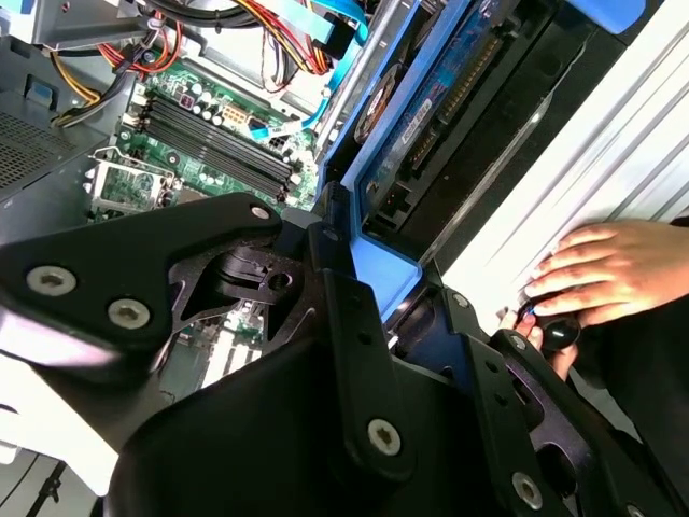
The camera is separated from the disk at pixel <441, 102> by 4.9 inches.
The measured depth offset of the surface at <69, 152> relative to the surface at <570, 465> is 9.7 inches.
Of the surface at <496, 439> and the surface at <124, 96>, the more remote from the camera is the surface at <124, 96>.
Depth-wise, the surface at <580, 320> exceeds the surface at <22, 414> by 15.3 inches.
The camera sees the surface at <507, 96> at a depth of 4.8 inches.
